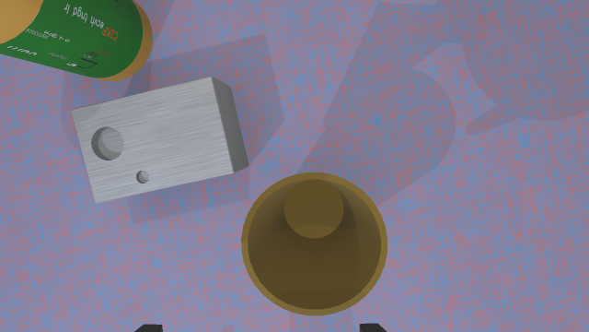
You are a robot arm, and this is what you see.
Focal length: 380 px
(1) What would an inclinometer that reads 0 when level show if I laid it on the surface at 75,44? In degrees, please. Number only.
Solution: 90
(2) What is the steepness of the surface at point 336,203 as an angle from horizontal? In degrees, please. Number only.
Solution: 1
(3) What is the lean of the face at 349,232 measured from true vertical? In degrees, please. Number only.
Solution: 7
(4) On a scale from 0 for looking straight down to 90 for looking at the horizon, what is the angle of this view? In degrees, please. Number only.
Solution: 5
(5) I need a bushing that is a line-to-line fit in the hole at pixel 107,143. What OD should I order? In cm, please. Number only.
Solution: 2
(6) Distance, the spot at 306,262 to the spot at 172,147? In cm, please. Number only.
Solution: 10
